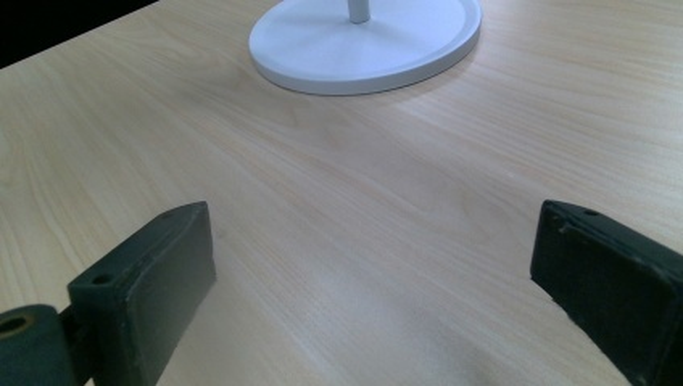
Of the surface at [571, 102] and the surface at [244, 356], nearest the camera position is the surface at [244, 356].
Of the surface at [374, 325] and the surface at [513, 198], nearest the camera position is the surface at [374, 325].
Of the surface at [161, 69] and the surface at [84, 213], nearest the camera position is the surface at [84, 213].
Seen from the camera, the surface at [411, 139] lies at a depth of 22.1 centimetres.
